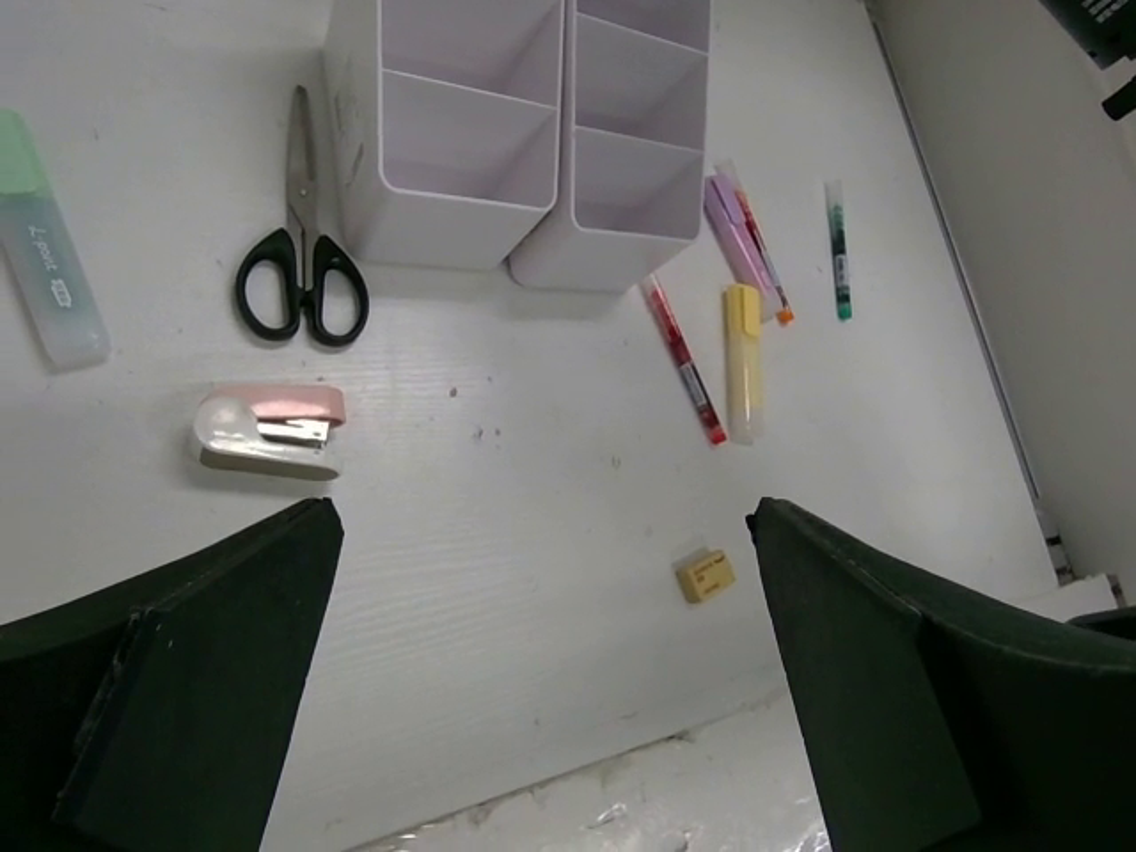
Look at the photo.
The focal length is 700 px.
1. Let me know the length of the white-pink stapler. Tell me briefly.
Estimated 5.8 cm.
2. What would you say the width of the white-pink stapler is? Tell me briefly.
Something like 4.0 cm.
3. The white-pink stapler — depth? Answer in a sentence.
I'd estimate 30.7 cm.
4. checking depth order, the black-handled scissors or the mint-green highlighter seen at (32, 231) nearer the camera? Tell me briefly.
the mint-green highlighter
5. Depth estimate for the yellow highlighter seen at (742, 300), please. Tell me briefly.
50.4 cm from the camera.
